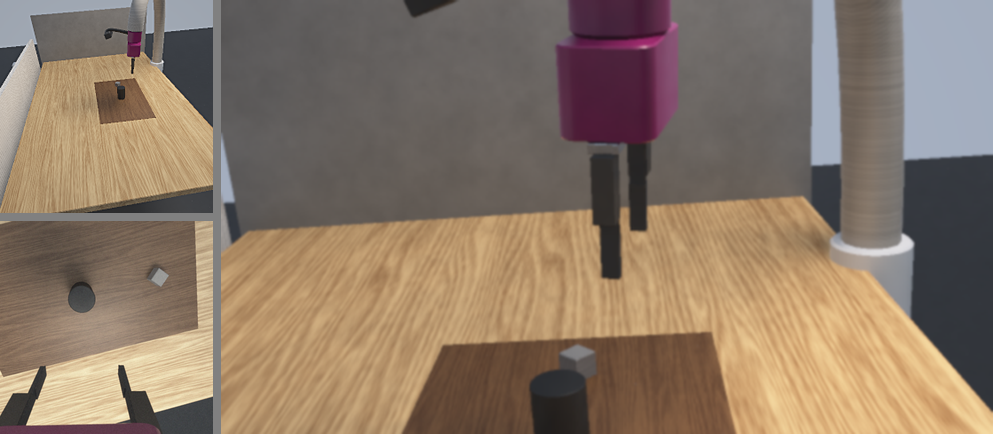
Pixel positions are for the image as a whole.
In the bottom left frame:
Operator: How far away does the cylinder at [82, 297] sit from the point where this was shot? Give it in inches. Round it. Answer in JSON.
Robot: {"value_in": 10}
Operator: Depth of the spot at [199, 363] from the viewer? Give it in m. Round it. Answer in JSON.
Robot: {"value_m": 0.40}
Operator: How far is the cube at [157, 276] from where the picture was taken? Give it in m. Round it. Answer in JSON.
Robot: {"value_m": 0.30}
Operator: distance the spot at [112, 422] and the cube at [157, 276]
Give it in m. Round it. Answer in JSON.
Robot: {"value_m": 0.34}
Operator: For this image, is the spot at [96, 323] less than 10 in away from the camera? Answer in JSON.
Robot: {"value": false}
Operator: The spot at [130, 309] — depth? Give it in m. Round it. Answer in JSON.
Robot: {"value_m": 0.33}
